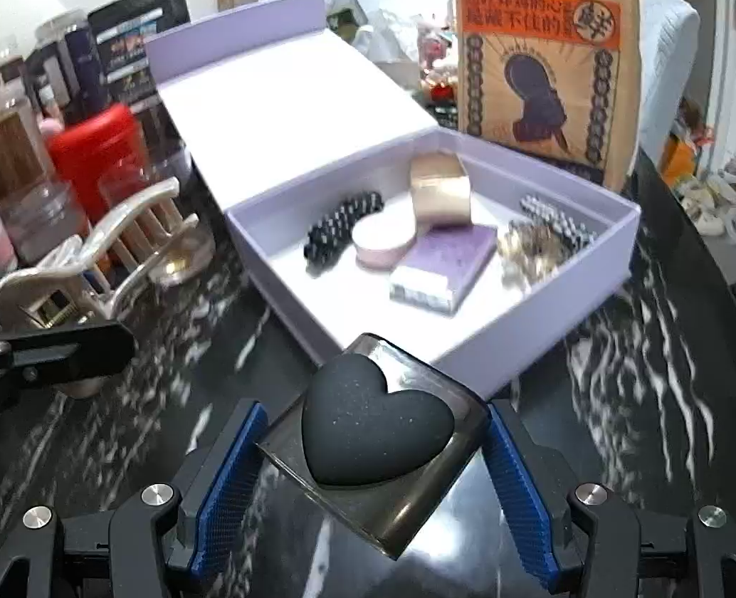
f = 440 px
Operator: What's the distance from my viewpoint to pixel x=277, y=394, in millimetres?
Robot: 262
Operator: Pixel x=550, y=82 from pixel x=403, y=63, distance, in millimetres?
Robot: 204
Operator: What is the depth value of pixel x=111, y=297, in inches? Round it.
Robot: 6
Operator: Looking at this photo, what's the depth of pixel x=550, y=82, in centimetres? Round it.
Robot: 30
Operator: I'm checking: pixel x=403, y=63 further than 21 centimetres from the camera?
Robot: Yes.
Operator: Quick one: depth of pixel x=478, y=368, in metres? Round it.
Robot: 0.22
